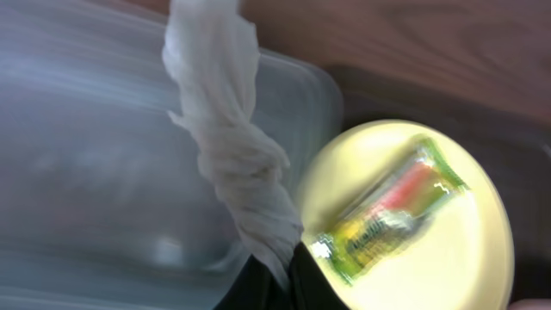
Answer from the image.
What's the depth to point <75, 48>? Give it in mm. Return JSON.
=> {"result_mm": 209}
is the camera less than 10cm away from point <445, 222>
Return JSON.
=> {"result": false}
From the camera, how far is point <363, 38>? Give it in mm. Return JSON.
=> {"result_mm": 267}
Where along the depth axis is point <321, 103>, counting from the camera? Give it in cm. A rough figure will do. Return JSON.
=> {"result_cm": 24}
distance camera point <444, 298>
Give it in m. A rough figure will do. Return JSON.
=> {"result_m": 0.23}
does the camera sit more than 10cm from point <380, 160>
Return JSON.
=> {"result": true}
